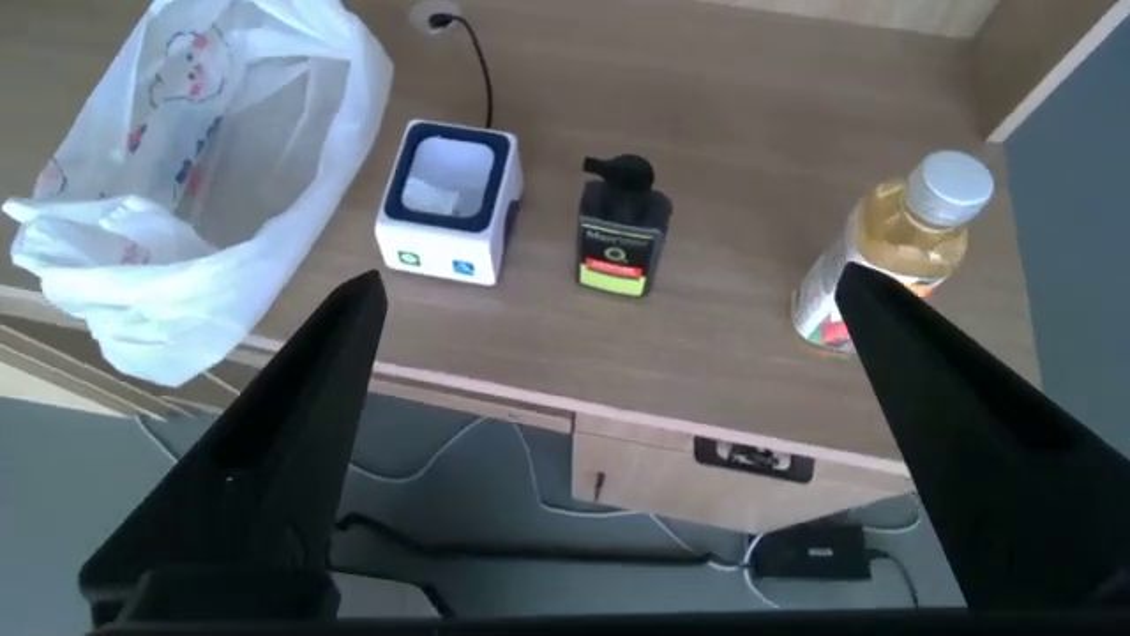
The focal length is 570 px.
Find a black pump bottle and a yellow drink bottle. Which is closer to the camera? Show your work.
Black pump bottle: pixel (618, 227), depth ≈ 38.2 cm
Yellow drink bottle: pixel (892, 257), depth ≈ 33.3 cm
Depths: 33.3 < 38.2
Answer: yellow drink bottle
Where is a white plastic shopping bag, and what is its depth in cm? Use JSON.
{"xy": [195, 159], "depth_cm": 49.9}
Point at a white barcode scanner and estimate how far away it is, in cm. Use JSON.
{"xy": [451, 200], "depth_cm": 43.2}
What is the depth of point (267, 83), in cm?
54.5
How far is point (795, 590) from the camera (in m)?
1.026
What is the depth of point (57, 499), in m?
1.014
